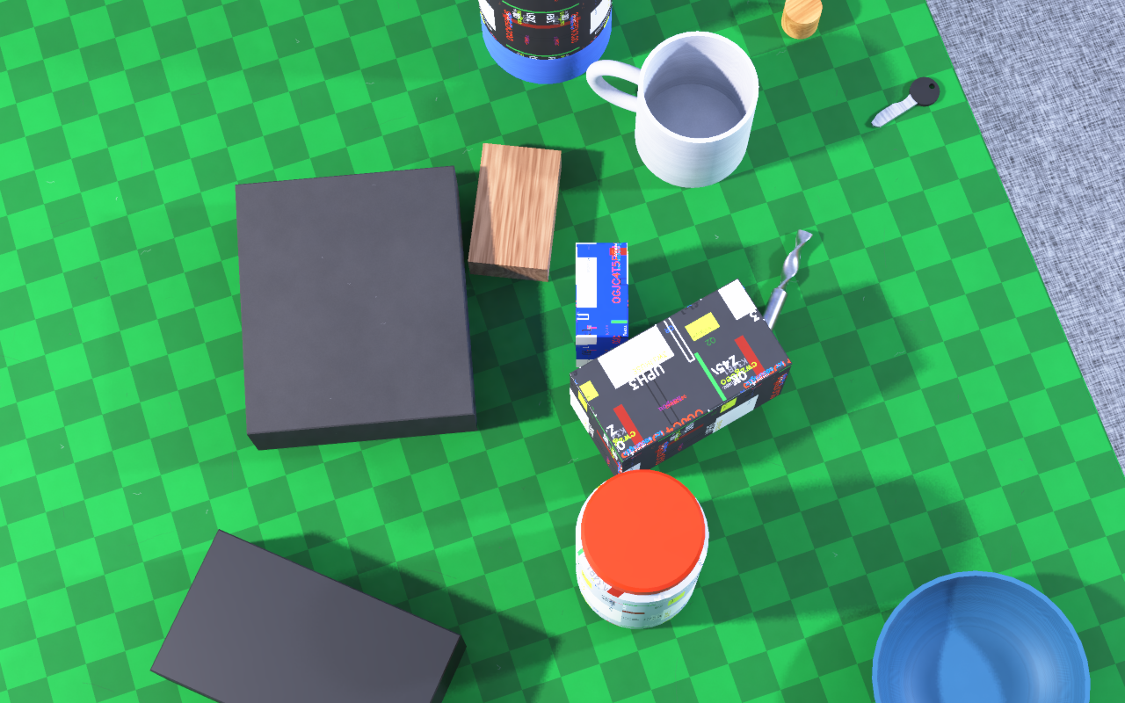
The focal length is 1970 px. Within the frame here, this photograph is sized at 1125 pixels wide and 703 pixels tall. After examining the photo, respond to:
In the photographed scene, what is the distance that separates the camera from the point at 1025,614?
47.50 inches

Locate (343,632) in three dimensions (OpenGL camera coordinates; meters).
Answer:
(-0.130, -0.167, -1.169)

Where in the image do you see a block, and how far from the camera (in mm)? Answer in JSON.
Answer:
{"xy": [515, 212], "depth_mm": 1270}

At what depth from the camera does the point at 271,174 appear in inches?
51.45

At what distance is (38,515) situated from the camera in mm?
1247

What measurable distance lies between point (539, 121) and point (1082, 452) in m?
0.41

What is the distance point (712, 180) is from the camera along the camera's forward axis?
1.29 meters

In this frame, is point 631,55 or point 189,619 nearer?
point 189,619

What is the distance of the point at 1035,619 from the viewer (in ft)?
3.95

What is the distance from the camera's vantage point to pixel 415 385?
121.9cm

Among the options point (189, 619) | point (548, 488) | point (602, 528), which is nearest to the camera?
point (602, 528)

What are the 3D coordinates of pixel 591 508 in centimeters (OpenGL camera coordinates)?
(1.7, -8.8, -110.4)

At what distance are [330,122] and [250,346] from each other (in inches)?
7.06

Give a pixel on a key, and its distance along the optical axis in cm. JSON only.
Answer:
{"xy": [915, 97], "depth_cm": 131.3}

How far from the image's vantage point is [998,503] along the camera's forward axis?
4.078 feet

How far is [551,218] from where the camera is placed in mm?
1269

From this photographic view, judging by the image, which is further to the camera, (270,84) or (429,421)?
(270,84)

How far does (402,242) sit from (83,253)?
0.22 meters

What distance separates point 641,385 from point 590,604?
14.1 cm
